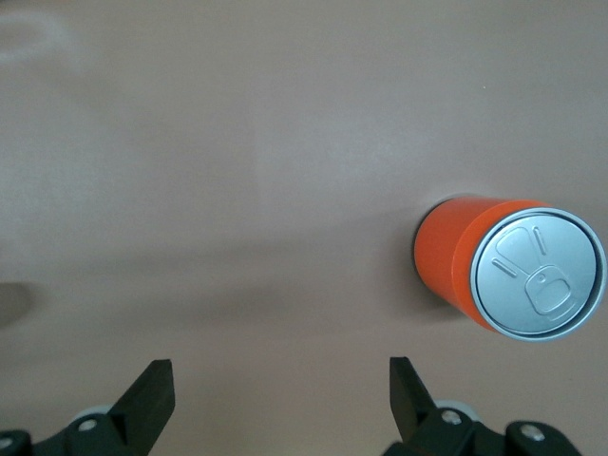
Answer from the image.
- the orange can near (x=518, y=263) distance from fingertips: 380 millimeters
